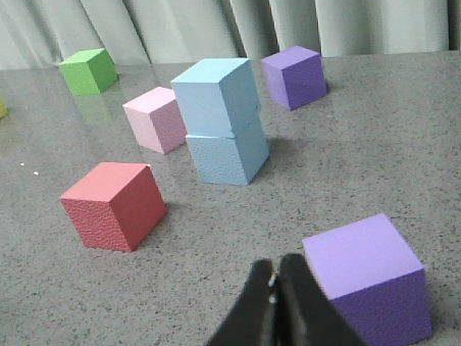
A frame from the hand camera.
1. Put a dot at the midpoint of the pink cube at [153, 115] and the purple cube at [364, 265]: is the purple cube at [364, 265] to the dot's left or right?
Right
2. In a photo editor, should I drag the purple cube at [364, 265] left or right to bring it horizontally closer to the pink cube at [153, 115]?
Left
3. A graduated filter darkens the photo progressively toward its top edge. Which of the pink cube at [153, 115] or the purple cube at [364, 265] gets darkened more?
The pink cube
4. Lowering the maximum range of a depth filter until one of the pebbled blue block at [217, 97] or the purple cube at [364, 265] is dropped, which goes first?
The pebbled blue block
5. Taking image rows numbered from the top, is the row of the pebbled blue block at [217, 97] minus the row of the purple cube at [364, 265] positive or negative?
Negative
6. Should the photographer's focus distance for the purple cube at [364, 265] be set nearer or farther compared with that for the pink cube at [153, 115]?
Nearer
